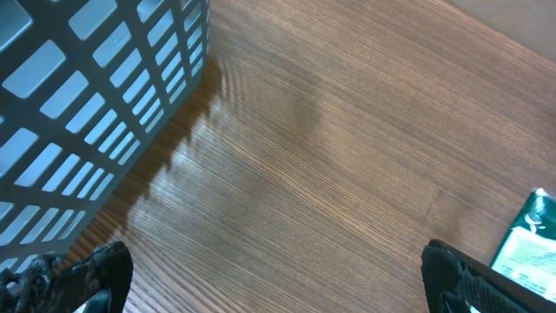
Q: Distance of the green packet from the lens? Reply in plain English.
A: The range from the camera to the green packet is 309 millimetres.
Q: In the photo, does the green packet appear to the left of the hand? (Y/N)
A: N
